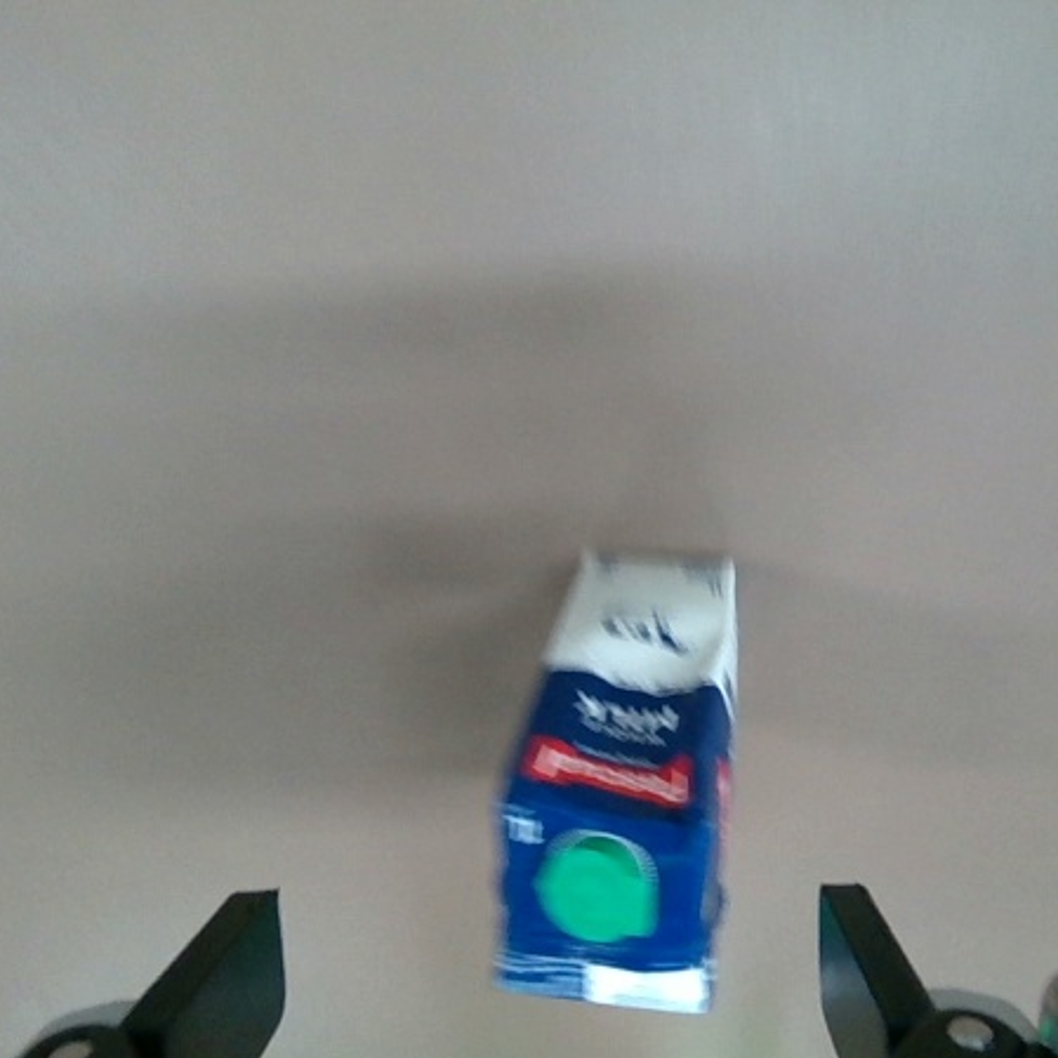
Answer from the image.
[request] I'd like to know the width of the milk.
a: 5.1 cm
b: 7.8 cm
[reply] b
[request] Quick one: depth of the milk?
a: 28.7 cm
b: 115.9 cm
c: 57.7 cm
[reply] a
